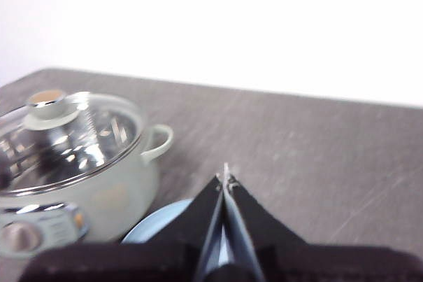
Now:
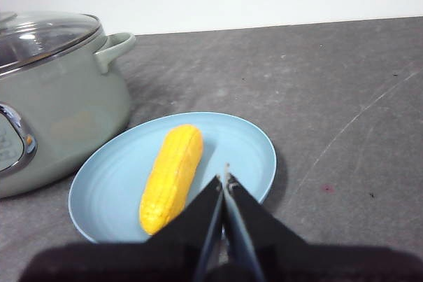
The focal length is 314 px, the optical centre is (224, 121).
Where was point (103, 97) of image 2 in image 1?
[141, 186]
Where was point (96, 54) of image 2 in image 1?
[142, 155]
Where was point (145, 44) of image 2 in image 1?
[169, 93]
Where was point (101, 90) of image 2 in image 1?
[141, 181]
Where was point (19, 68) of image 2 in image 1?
[84, 177]
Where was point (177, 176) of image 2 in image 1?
hidden
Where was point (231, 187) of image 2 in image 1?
on the gripper
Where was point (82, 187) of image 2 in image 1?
hidden
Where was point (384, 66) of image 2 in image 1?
[377, 166]
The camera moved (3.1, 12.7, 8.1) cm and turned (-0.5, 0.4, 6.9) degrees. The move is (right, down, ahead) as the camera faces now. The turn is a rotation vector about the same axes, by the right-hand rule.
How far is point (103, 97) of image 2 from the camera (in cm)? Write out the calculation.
In image 1: (141, 186)
Lens distortion: small
Corrected for the turn = (141, 186) rotated by (0.5, -0.4, -6.9) degrees = (147, 193)
Shift in y = 193 - 97 = 96 px
Pixels from centre = 193 - 121 = 72 px
Depth = (focal length × move down - pixels from centre × move ahead) / shift = (314 × 12.7 - 72 × 8.1) / 96 = (3987.8 - 583.2) / 96 = 3404.6 / 96 = 35.5 cm
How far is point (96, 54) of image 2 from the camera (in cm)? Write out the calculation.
In image 1: (142, 155)
Lens distortion: small
Corrected for the turn = (142, 155) rotated by (0.5, -0.4, -6.9) degrees = (144, 162)
Shift in y = 162 - 54 = 108 px
Pixels from centre = 162 - 121 = 41 px
Depth = (focal length × move down - pixels from centre × move ahead) / shift = (314 × 12.7 - 41 × 8.1) / 108 = (3987.8 - 332.1) / 108 = 3655.7 / 108 = 33.8 cm
